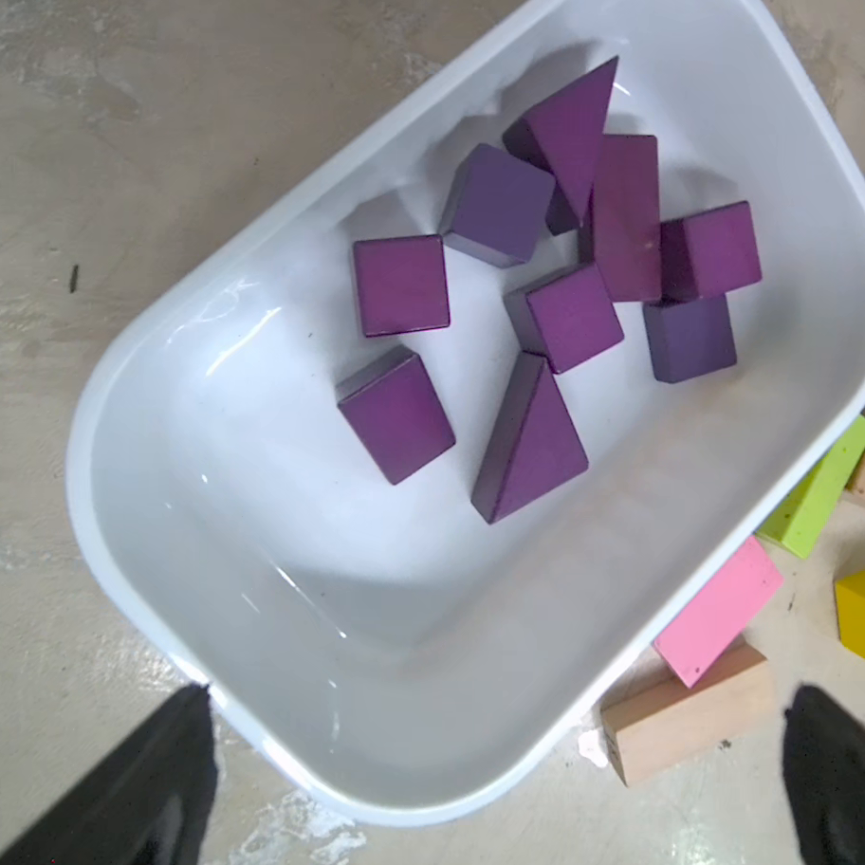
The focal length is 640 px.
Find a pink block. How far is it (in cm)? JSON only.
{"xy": [745, 580], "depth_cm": 26.5}
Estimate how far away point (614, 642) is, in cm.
19.8
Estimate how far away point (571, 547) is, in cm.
23.9
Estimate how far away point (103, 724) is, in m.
0.218
